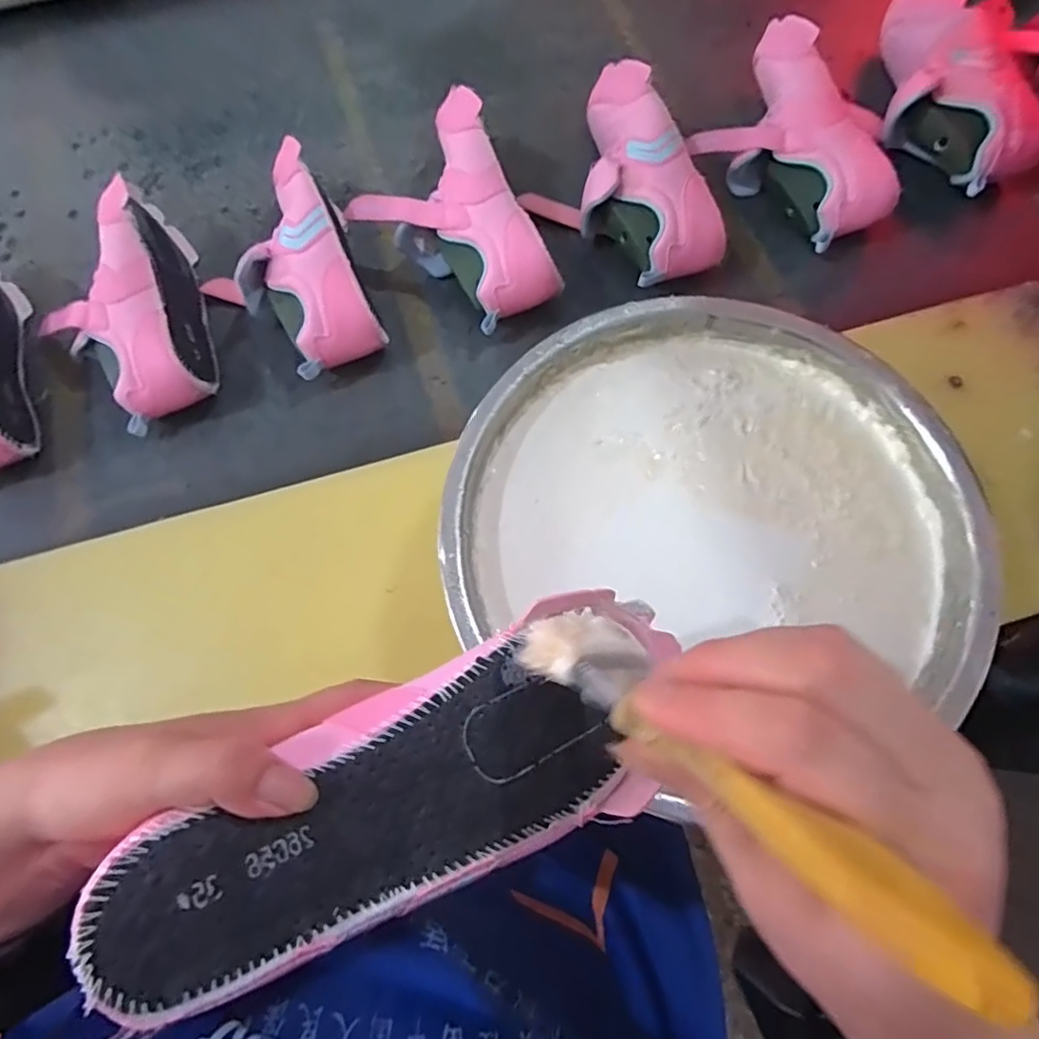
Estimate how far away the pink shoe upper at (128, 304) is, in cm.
56.1
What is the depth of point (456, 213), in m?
0.54
